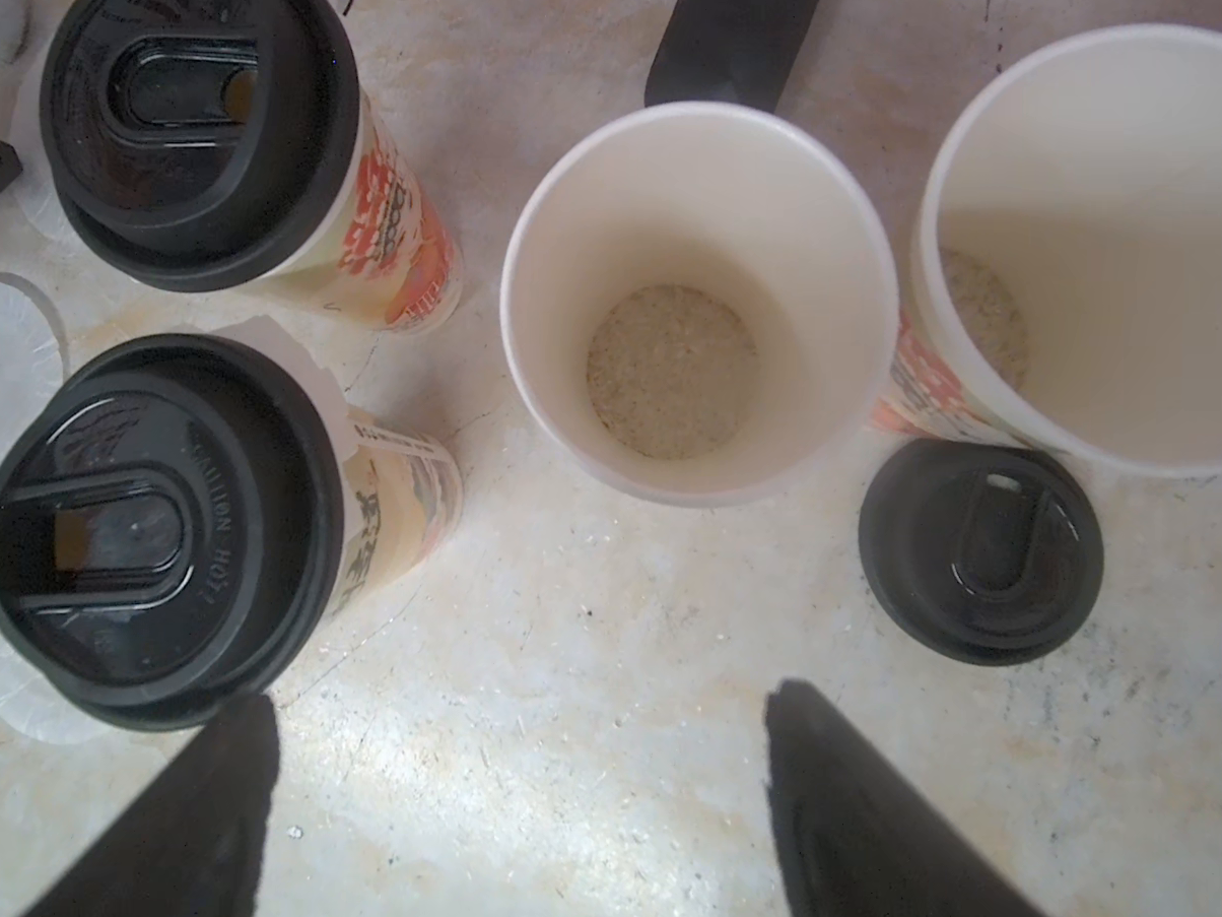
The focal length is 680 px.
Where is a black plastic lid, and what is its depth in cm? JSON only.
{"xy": [157, 554], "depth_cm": 16.0}
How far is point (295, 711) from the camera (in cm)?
33.4
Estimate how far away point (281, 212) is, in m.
0.179
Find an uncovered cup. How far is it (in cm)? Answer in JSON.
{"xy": [1172, 195], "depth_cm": 17.6}
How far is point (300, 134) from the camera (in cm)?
17.5
